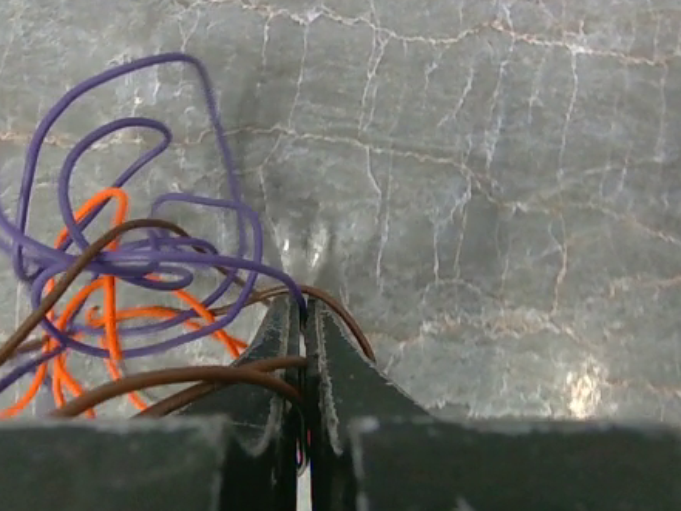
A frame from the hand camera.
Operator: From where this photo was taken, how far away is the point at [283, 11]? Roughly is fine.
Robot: 6 inches
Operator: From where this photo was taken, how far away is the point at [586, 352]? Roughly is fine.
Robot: 6 inches
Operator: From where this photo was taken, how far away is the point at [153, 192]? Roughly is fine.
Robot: 7 inches
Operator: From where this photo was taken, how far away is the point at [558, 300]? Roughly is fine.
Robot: 6 inches
